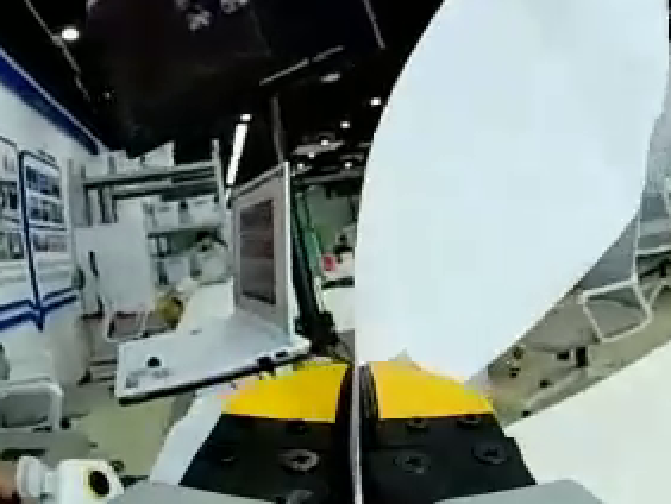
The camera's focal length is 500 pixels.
Give an estimate of the distance between the dark hanging screen near (227, 17) and the spot at pixel (72, 405). Give it in feet. Reply in plain English.
=> About 10.8 feet.
What's the camera's distance to the dark hanging screen near (227, 17), in feet? Reply in plain English.
=> About 2.3 feet from the camera.
Estimate the distance from the camera to the spot at pixel (265, 238). Give it in feet. Reply in plain English.
=> The spot at pixel (265, 238) sits about 2.5 feet away.
How far from the camera would you say the spot at pixel (132, 305) is, in feet? Reply in plain English.
=> It's about 14.2 feet away.
between the spot at pixel (669, 402) and the spot at pixel (22, 65) which is further from camera
Reply in plain English.
=> The spot at pixel (22, 65) sits farther back.
